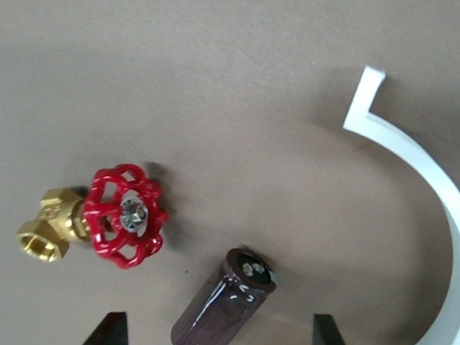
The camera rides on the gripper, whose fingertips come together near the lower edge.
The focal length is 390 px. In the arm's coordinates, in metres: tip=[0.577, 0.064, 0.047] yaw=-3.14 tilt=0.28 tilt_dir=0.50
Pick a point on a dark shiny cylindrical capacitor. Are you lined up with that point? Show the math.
Dark shiny cylindrical capacitor: at (223, 305)
Going straight down, the gripper lands at: (235, 309)
Offset right in the image ≈ -0.006 m
Offset up in the image ≈ 0.002 m
Image right, in the arm's axes = (cos(yaw), sin(yaw)) = (cos(-3.14), sin(-3.14)) = (-1.000, -0.002)
Image up, in the arm's axes = (-sin(yaw), cos(yaw)) = (0.002, -1.000)
Move = offset right × image right + offset up × image up = -0.006 × (-1.000, -0.002) + 0.002 × (0.002, -1.000) = (0.006, -0.002) m
New position = tip + move = (0.577, 0.064) + (0.006, -0.002) = (0.583, 0.062) m
Length of the move = √(0.006² + (-0.002)²) = 0.006 m
Lined up (within 0.02 m)? 0.006 < 0.02, so yes
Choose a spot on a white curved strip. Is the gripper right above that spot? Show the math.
White curved strip: at (457, 249)
Going straight down, the gripper lands at: (235, 309)
Offset right in the image ≈ 0.100 m
Offset up in the image ≈ 0.032 m
Image right, in the arm's axes = (cos(yaw), sin(yaw)) = (cos(-3.14), sin(-3.14)) = (-1.000, -0.002)
Image up, in the arm's axes = (-sin(yaw), cos(yaw)) = (0.002, -1.000)
Move = offset right × image right + offset up × image up = 0.100 × (-1.000, -0.002) + 0.032 × (0.002, -1.000) = (-0.100, -0.032) m
New position = tip + move = (0.577, 0.064) + (-0.100, -0.032) = (0.477, 0.032) m
Length of the move = √((-0.100)² + (-0.032)²) = 0.105 m
Lined up (within 0.02 m)? 0.105 ≥ 0.02, so no
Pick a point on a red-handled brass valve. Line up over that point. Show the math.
Red-handled brass valve: at (100, 219)
Going straight down, the gripper lands at: (235, 309)
Offset right in the image ≈ -0.056 m
Offset up in the image ≈ 0.049 m
Image right, in the arm's axes = (cos(yaw), sin(yaw)) = (cos(-3.14), sin(-3.14)) = (-1.000, -0.002)
Image up, in the arm's axes = (-sin(yaw), cos(yaw)) = (0.002, -1.000)
Move = offset right × image right + offset up × image up = -0.056 × (-1.000, -0.002) + 0.049 × (0.002, -1.000) = (0.056, -0.049) m
New position = tip + move = (0.577, 0.064) + (0.056, -0.049) = (0.633, 0.015) m
Length of the move = √(0.056² + (-0.049)²) = 0.074 m
Lined up to begin with (within 0.02 m)? 0.074 ≥ 0.02, so no
